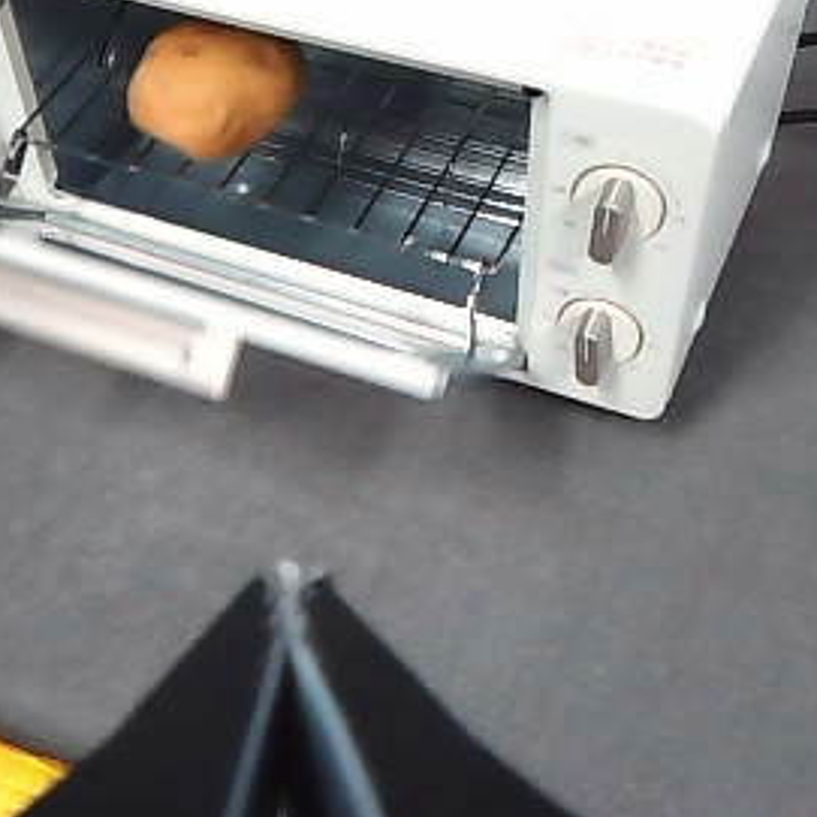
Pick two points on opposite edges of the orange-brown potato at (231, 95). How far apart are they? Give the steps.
Physical size: about 6.9 cm
Endpoints: (136, 72), (288, 110)
Apparent size = sqrt((288 - 136)^2 + (110 - 72)^2) = 157 px
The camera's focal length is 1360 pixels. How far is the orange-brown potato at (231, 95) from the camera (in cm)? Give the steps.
Depth = focal length * physical size / apparent size = 1360 * 6.9 / 157 = 59.8 cm
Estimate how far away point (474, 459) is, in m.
0.644
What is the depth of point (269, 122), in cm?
61.1
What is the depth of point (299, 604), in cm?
12.3
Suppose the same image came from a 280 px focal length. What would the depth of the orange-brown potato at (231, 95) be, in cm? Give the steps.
Depth = focal length * physical size / apparent size = 280 * 6.9 / 157 = 12.3 cm
